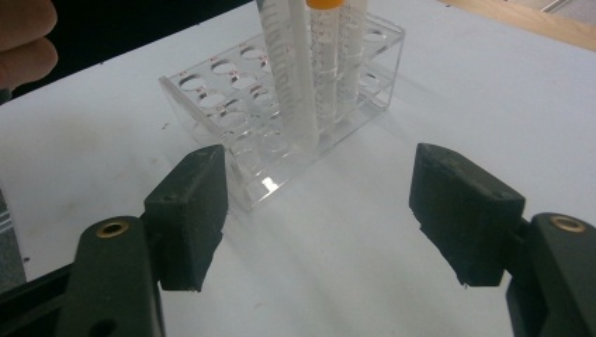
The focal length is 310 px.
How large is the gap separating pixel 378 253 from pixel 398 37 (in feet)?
0.486

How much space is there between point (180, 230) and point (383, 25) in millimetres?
210

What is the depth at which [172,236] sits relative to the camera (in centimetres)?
7.2

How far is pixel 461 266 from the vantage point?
79 millimetres

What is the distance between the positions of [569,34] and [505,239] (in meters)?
0.426

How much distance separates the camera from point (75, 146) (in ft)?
0.876

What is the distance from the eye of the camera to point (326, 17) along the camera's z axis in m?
0.167

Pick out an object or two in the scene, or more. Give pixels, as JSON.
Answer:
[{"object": "clear rack", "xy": [281, 141]}]

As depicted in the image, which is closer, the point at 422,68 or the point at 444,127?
the point at 444,127

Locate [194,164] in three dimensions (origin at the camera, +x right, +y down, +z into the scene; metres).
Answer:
(-0.030, -0.001, 0.089)

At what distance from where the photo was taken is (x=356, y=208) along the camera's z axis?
211 mm

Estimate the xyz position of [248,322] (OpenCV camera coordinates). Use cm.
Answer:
(-2.8, 8.7, 17.1)

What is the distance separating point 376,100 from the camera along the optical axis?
0.889ft

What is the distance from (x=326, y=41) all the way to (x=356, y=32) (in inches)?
0.99

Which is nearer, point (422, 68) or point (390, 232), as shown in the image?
point (390, 232)

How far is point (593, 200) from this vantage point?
0.665 feet

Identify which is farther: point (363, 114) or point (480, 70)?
point (480, 70)

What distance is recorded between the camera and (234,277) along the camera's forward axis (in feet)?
0.614
